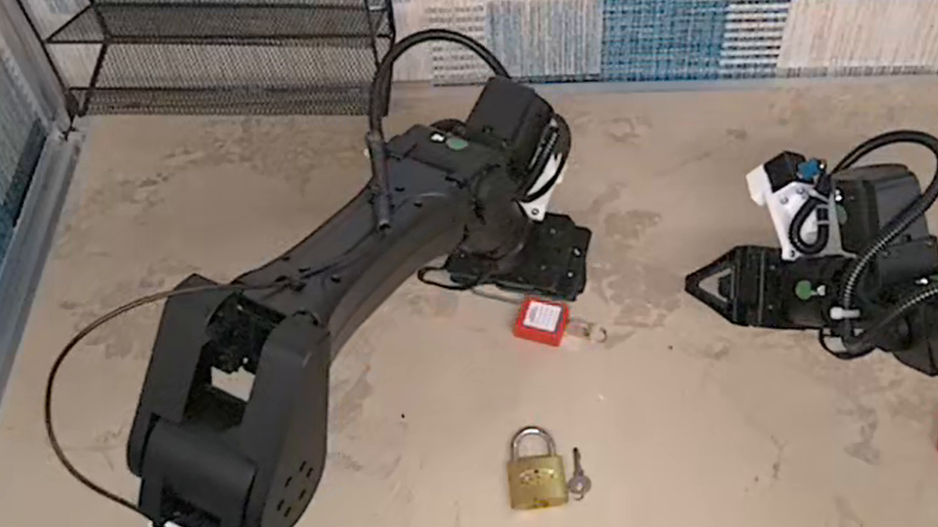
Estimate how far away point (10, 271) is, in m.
1.14
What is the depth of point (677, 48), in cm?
124.9
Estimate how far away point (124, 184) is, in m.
1.16
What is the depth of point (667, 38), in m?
1.24
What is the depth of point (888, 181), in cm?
77.7
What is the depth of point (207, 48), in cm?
121.4
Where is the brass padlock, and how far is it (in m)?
(535, 482), 0.914 m
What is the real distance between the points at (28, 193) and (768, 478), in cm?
86.0
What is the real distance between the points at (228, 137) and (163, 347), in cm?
65.5
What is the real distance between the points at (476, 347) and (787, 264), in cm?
31.1
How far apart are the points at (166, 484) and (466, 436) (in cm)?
41.5
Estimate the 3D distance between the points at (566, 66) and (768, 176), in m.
0.41
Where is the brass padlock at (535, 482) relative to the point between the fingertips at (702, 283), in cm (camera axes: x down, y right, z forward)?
16.7, -15.1, -4.9
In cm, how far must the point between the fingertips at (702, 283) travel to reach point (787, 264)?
10.7
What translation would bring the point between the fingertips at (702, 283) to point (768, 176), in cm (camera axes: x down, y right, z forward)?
-9.6, 4.8, -5.3
